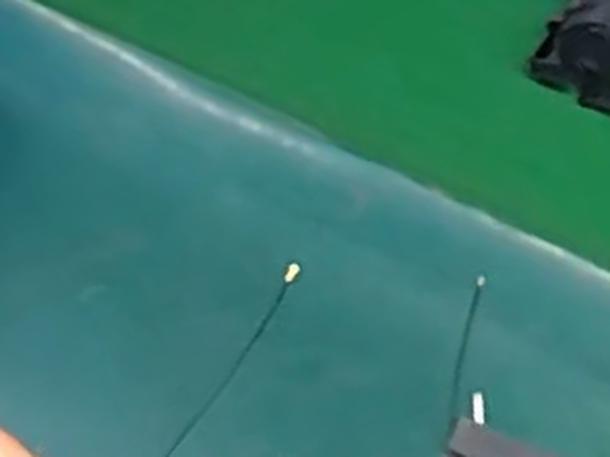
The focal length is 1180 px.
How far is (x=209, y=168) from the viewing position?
1.512 feet

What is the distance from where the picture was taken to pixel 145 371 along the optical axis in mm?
446

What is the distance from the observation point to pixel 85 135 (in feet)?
1.59

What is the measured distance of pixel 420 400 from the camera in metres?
0.43

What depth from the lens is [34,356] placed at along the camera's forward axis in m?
0.45

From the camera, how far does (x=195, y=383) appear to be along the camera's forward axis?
444 millimetres

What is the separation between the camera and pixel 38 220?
474 millimetres

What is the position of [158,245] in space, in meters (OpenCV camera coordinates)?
(-0.057, 0.006, 0.457)

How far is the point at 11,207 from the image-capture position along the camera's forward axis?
0.48m

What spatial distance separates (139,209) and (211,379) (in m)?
0.07

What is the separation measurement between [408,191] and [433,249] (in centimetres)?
2.5

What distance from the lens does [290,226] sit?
17.90 inches

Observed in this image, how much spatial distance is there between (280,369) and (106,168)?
11.0cm

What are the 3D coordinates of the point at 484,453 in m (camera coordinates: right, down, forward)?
(0.061, 0.077, 0.402)

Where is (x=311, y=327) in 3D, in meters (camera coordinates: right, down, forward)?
(0.002, 0.038, 0.447)

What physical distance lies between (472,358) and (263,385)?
7.8cm
